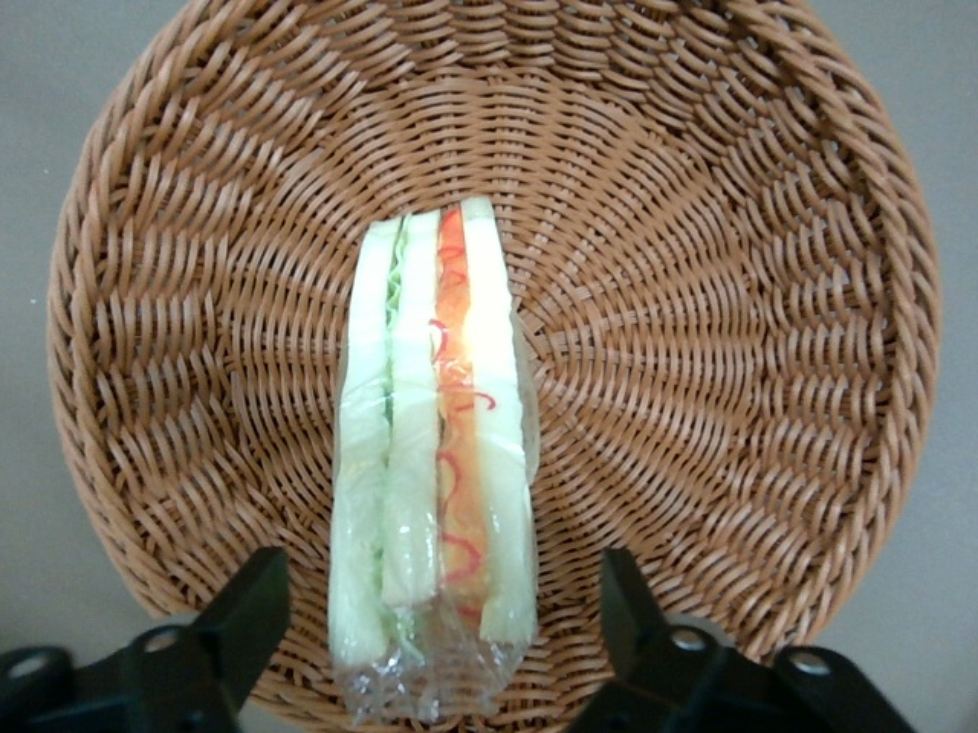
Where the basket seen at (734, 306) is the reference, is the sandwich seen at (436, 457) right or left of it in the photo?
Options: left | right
left

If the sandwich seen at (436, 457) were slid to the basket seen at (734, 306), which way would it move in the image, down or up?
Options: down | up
up

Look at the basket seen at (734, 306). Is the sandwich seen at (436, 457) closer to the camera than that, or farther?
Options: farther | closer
closer

